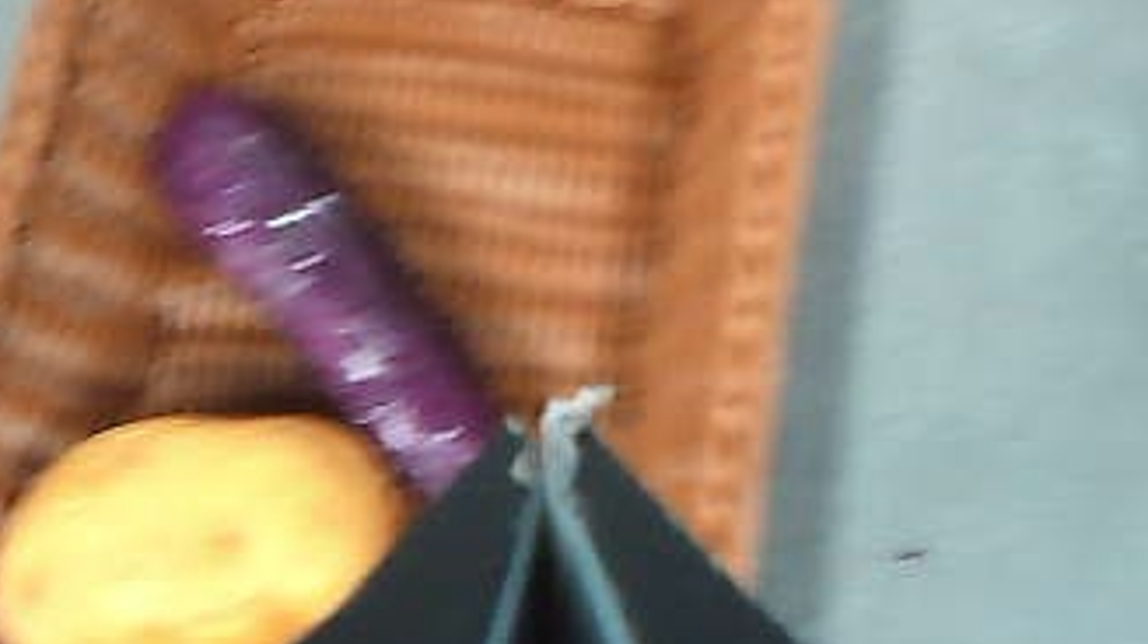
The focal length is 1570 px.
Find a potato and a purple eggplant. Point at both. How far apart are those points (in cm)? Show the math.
Potato: pixel (173, 547), depth: about 34.4 cm
Purple eggplant: pixel (243, 180), depth: about 39.0 cm
Offset in the image plane: about 8.0 cm
Depth offset = 39.0 - 34.4 = 4.6 cm
Distance = sqrt(offset in the image plane^2 + depth offset^2) = sqrt(8.0^2 + 4.6^2) = 9.2 cm
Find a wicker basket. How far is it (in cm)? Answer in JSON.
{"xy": [540, 12], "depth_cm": 45.3}
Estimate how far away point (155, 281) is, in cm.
43.0
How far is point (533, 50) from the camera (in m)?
0.449
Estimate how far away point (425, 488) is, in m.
0.374
